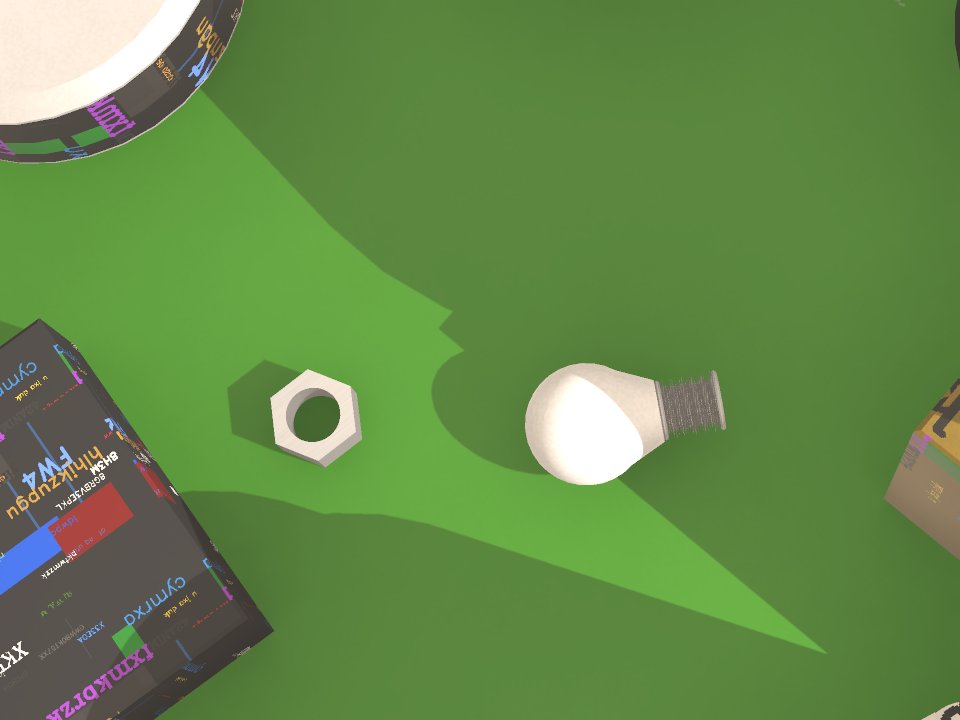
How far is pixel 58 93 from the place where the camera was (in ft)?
1.47

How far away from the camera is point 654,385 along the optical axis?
0.44 meters

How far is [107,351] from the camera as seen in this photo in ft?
1.55

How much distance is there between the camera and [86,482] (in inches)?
17.31

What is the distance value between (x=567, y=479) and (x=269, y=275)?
0.253 ft

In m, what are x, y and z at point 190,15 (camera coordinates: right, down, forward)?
(-0.056, -0.067, 0.453)

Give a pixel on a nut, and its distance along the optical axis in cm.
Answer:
[297, 396], 46.0 cm

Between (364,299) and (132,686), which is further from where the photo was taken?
(364,299)

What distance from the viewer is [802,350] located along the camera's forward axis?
0.46 m

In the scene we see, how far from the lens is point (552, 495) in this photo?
45.8cm

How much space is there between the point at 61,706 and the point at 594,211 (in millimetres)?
143

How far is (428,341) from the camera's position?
1.531 feet

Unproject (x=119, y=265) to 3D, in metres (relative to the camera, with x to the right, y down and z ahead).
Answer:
(-0.074, -0.019, 0.477)

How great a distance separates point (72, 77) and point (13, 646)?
109 mm

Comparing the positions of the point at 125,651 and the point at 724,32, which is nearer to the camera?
the point at 125,651

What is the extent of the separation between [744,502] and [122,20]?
0.500 feet

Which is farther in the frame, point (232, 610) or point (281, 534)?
point (281, 534)

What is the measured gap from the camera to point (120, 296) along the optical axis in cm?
47.5
